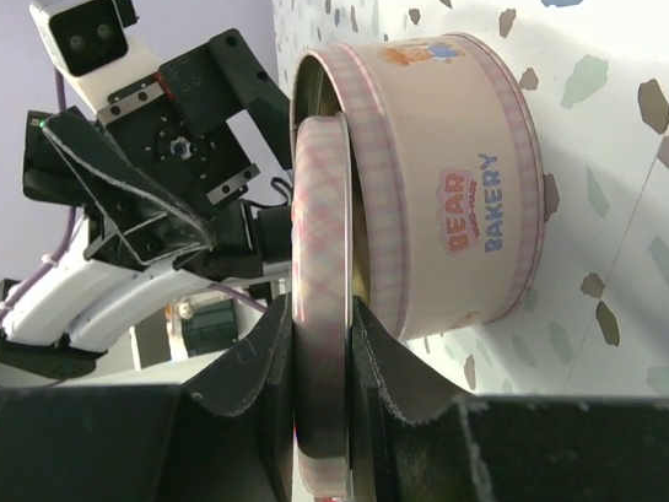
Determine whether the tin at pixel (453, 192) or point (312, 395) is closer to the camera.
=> Point (312, 395).
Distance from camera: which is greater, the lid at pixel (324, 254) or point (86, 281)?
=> Point (86, 281).
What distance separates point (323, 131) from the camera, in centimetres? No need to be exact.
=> 13 centimeters.
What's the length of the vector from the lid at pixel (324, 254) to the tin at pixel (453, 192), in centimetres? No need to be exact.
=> 7 centimeters.
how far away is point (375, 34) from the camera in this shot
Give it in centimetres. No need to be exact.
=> 30 centimeters.
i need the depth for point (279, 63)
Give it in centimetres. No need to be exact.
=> 65 centimeters.
